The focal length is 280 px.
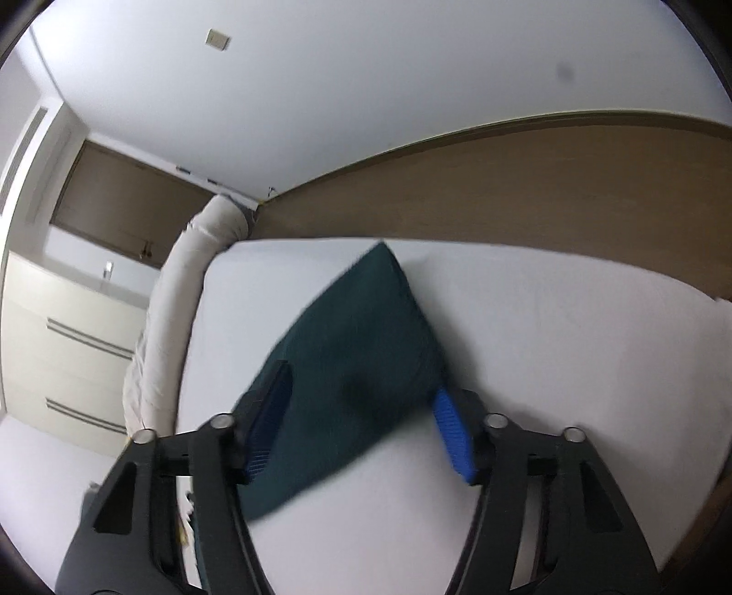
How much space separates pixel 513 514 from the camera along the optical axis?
0.132ft

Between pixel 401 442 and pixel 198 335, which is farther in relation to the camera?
pixel 198 335

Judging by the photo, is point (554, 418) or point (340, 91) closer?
point (554, 418)

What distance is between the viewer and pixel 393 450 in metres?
0.14

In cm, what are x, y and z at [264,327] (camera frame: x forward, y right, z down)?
(32.7, -12.0, 3.5)

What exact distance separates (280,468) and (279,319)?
0.543 feet

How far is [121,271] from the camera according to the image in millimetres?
1832

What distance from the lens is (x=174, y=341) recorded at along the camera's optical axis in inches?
27.89

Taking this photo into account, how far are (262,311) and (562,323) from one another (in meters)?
0.32

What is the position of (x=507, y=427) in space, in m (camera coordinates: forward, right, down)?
(0.070, 0.042, 0.038)

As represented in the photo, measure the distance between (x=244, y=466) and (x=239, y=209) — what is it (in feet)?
2.86

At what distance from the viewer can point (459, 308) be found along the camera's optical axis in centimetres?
15.6

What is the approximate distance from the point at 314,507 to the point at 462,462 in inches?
5.34

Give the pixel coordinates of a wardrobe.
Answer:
[60, 347]

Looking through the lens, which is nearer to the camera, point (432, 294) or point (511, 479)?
point (511, 479)

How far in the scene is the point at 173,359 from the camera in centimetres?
71.3

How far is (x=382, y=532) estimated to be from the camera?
12.1 cm

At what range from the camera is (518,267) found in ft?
0.44
